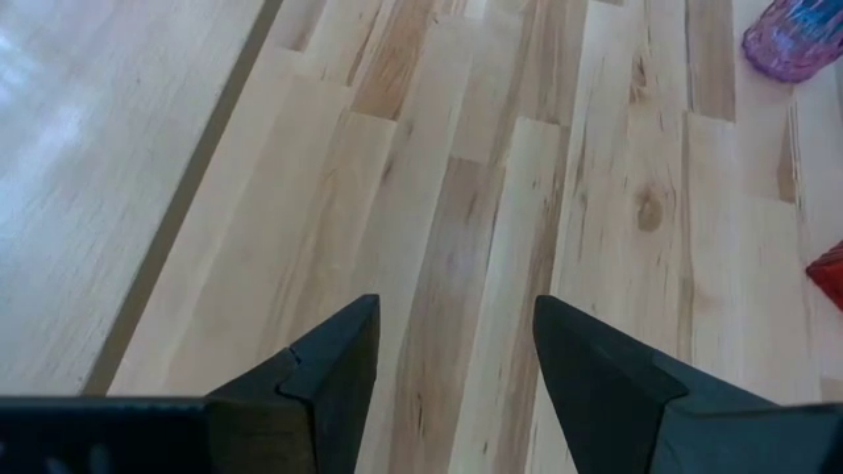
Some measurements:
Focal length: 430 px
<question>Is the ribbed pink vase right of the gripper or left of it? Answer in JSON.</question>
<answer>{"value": "right"}</answer>
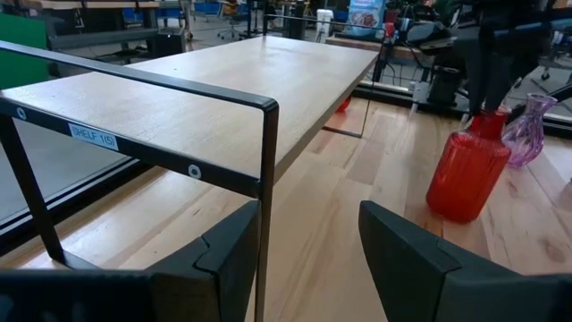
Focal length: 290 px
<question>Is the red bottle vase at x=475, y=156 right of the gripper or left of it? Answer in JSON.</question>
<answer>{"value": "right"}</answer>
